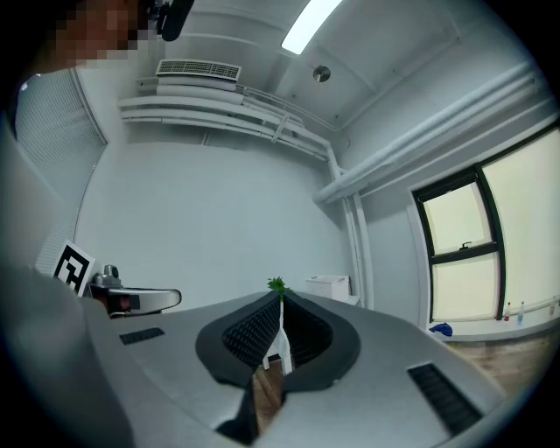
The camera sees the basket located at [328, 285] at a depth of 0.97 meters.
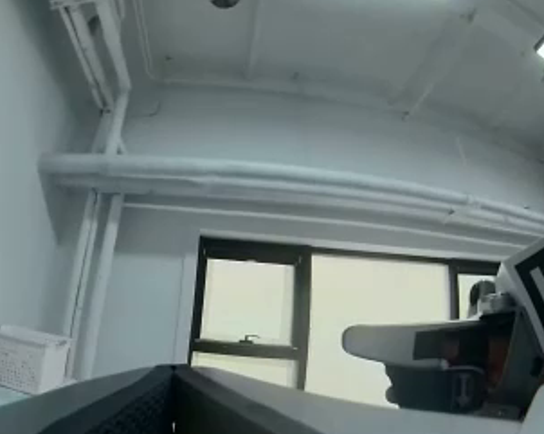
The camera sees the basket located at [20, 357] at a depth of 0.62 meters.
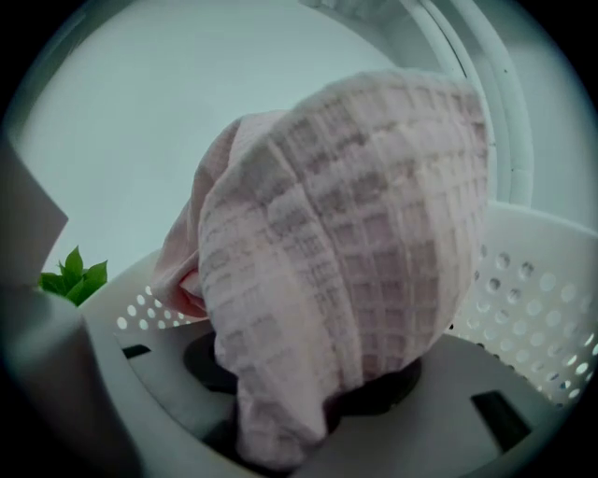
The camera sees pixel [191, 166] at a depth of 0.31 meters.
